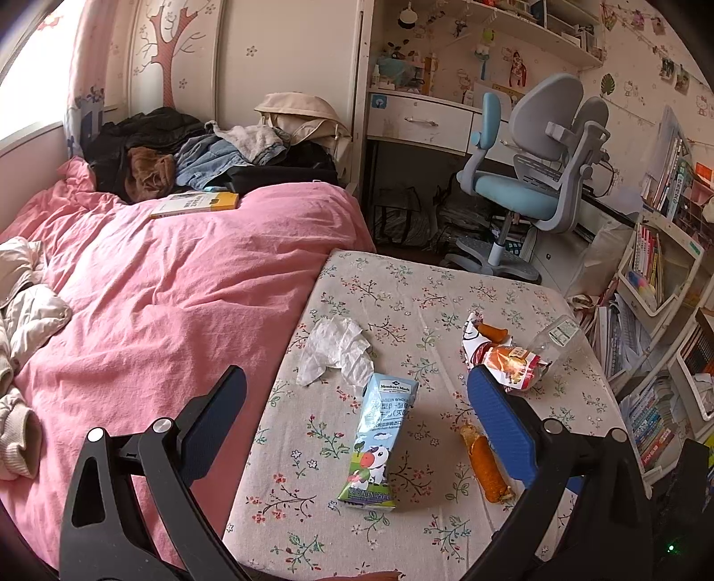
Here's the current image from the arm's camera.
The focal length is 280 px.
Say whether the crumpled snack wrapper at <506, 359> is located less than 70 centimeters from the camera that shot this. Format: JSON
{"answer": true}
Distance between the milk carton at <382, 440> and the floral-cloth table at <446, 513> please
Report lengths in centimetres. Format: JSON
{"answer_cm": 10.3}
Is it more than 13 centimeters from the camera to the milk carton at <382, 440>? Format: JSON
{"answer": true}
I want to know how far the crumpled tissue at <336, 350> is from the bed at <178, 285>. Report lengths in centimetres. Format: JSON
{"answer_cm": 23.8}
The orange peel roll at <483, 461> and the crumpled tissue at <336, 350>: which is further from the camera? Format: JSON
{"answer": "crumpled tissue"}
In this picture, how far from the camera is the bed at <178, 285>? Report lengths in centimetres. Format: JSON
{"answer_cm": 32.7}
